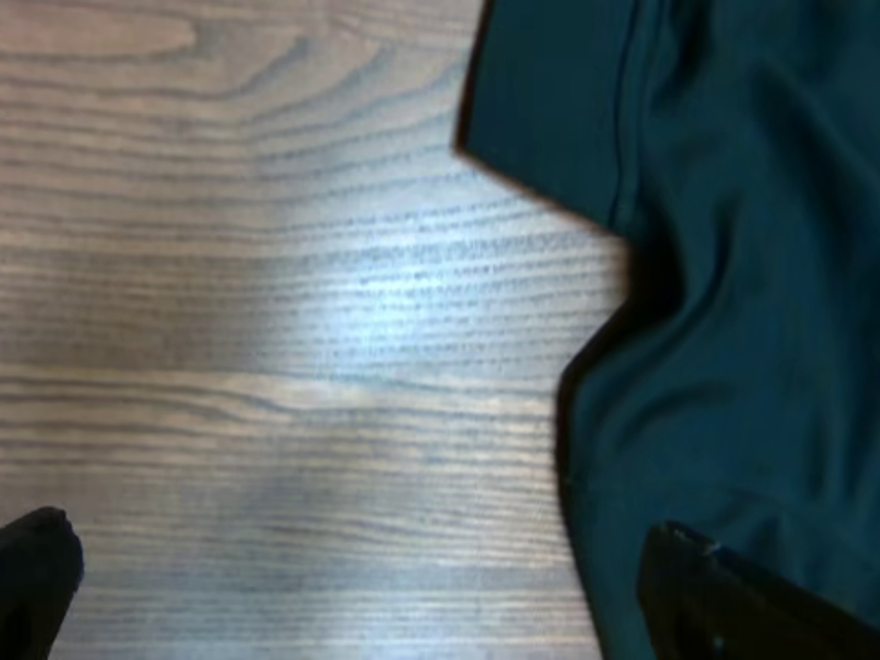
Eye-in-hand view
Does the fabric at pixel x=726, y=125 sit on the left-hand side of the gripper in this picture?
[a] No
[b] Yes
a
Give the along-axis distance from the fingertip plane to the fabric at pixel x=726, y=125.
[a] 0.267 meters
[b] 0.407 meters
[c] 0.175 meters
c
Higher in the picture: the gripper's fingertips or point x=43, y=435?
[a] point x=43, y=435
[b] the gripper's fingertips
a
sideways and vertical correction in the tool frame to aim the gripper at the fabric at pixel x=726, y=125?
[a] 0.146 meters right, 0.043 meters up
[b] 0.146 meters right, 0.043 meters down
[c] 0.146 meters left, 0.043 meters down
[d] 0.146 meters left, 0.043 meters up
a
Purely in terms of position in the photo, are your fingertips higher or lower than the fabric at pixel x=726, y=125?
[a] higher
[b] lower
b
